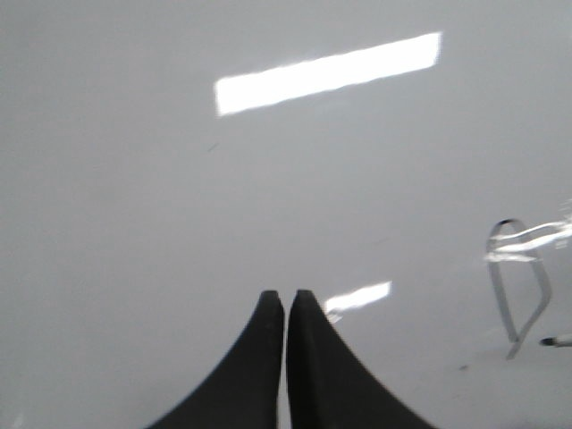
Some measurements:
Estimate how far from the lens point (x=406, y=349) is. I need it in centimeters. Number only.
33.6
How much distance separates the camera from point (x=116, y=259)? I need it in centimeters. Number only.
34.2
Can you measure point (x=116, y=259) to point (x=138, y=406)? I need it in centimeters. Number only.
10.6
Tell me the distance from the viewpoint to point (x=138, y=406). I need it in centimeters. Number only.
31.3
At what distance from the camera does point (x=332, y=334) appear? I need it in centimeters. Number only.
8.8
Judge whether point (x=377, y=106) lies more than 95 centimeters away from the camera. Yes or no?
no
